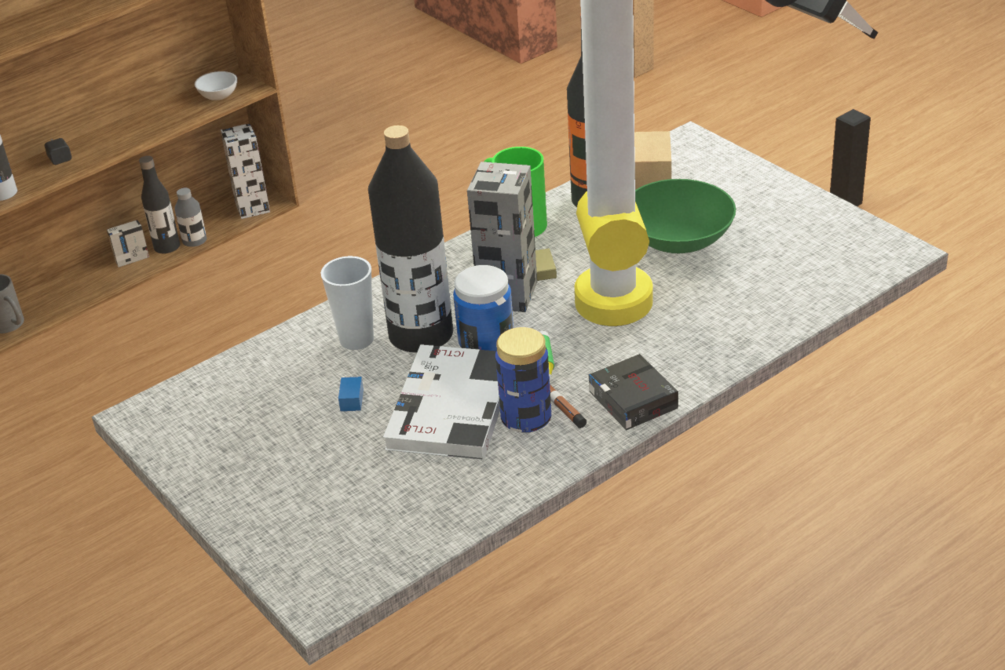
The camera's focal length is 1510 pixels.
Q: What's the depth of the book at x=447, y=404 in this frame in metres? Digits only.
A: 1.88
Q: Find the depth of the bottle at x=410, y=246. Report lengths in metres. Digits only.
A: 1.89
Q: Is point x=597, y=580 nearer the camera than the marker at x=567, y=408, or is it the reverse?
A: marker at x=567, y=408
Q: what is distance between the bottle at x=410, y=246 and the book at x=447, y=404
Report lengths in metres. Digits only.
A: 0.20
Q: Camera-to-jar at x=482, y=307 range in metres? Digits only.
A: 1.93
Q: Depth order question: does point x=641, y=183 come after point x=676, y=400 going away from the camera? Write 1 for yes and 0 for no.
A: 1
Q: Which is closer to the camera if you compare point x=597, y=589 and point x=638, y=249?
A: point x=638, y=249
